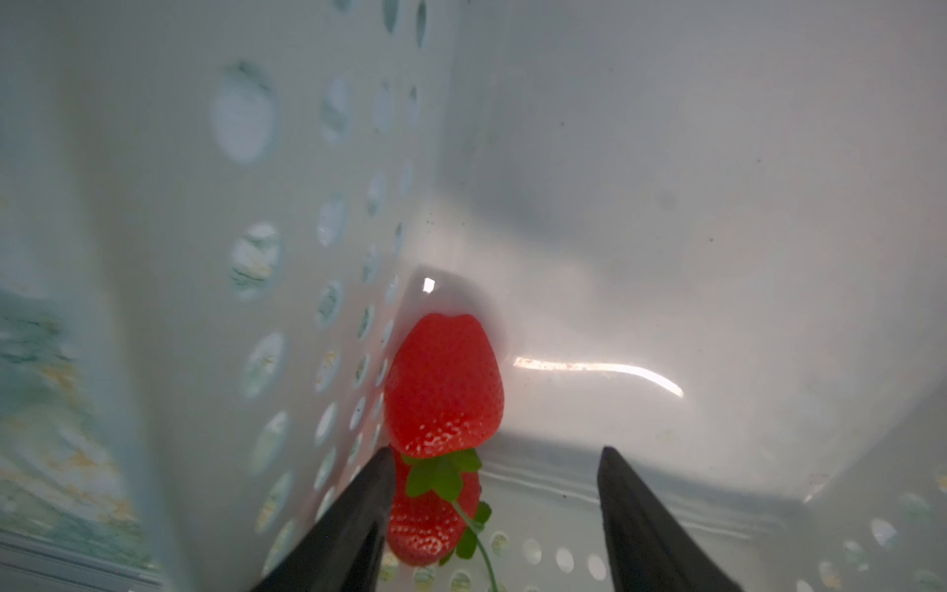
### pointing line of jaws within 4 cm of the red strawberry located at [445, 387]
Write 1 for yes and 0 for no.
1

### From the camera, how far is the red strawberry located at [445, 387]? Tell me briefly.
Maybe 10.9 cm.

